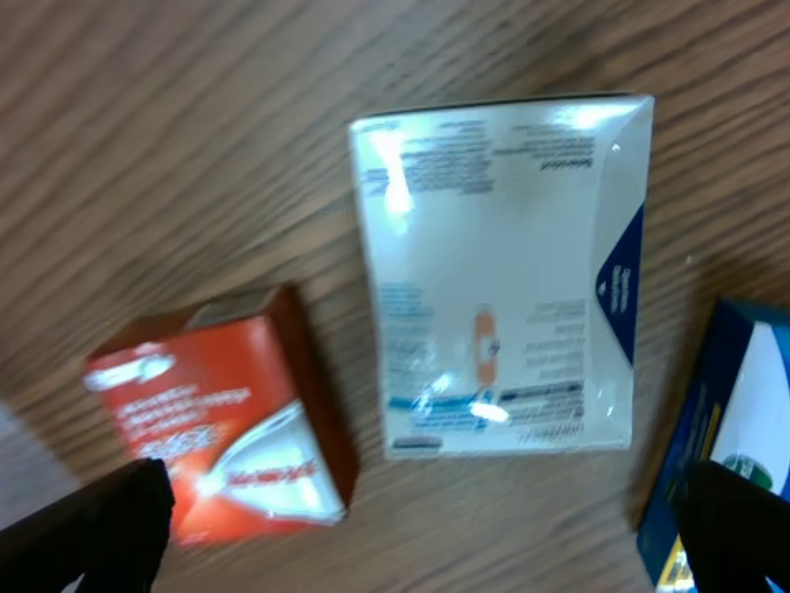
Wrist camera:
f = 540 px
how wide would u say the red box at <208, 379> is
2.8 inches
